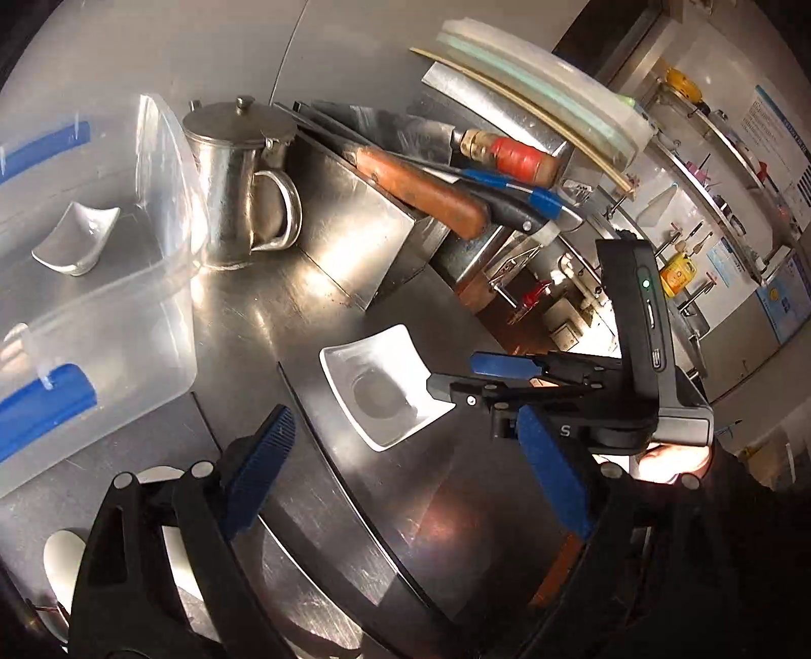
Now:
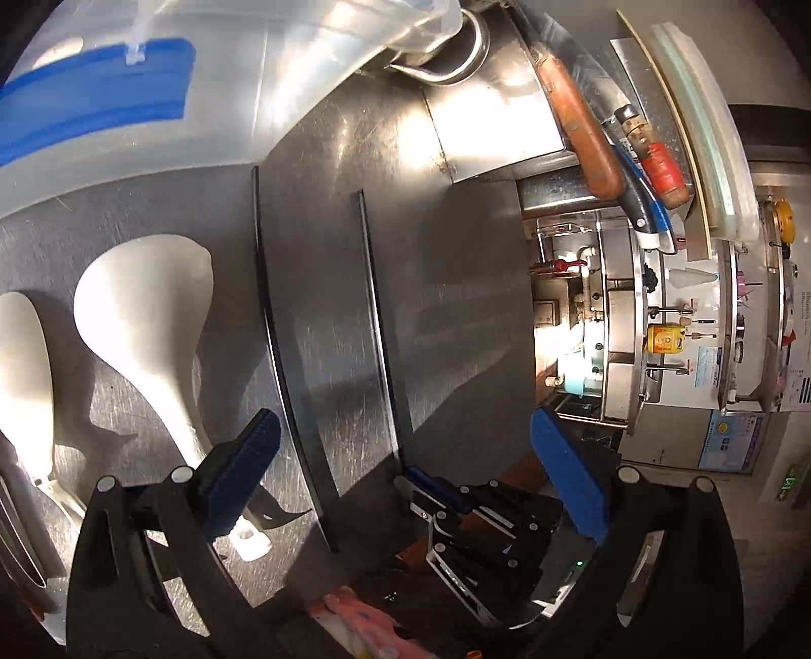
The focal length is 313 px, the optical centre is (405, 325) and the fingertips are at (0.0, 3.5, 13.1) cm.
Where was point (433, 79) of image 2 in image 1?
[281, 244]
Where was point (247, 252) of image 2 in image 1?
[217, 457]
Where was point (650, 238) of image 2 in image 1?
[545, 232]
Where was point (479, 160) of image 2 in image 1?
[370, 276]
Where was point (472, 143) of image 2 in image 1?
[355, 264]
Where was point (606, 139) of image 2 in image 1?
[445, 181]
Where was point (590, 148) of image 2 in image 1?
[435, 202]
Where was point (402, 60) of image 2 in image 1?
[256, 240]
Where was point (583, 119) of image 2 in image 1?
[414, 183]
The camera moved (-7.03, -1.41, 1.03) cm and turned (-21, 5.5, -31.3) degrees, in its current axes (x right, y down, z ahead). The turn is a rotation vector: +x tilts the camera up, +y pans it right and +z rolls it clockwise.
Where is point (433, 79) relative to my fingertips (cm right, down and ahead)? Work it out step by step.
Match in image 1: (281, 244)
Lens distortion: too large to triangulate
Estimated depth ≈ 19.4 cm
Right of the camera ≈ 2.3 cm
Down from the camera ≈ -19.9 cm
Offset = (right, down, depth) - fingertips = (2.3, -19.9, 19.4) - (0.0, 3.5, 13.1) = (2.3, -23.4, 6.3) cm
Between the fingers? no
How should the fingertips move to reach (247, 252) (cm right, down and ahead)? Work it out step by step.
Match in image 1: (217, 457)
Lens distortion: too large to triangulate
Estimated depth ≈ 15.5 cm
Right of the camera ≈ -8.8 cm
Down from the camera ≈ -4.1 cm
Offset = (right, down, depth) - fingertips = (-8.8, -4.1, 15.5) - (0.0, 3.5, 13.1) = (-8.8, -7.6, 2.4) cm
Between the fingers? no
